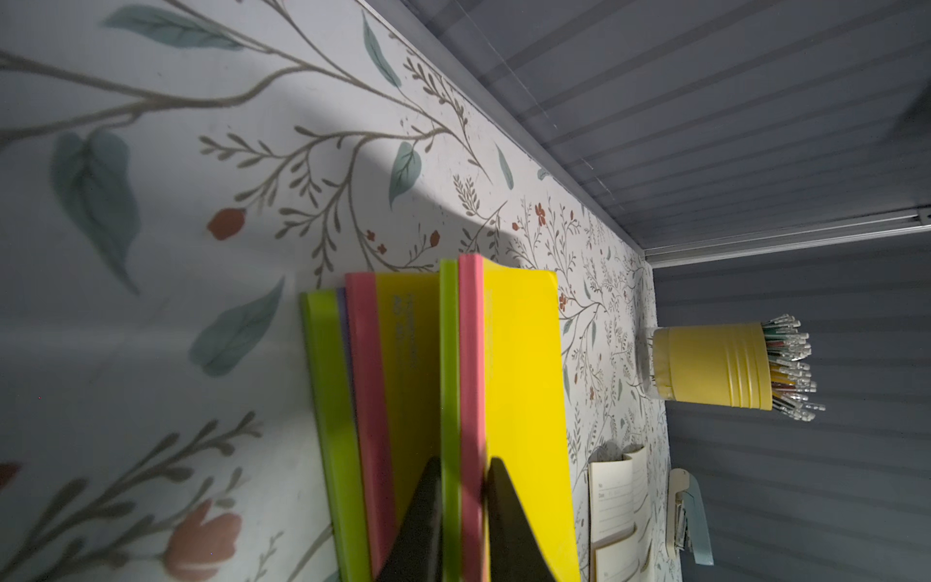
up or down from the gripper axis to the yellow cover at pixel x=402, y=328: up
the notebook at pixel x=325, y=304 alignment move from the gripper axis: 4.5 cm to the left / 3.7 cm up
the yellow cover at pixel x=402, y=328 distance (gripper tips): 4.8 cm
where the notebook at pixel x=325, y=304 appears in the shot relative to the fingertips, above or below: above
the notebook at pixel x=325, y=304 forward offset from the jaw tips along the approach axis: 3.0 cm
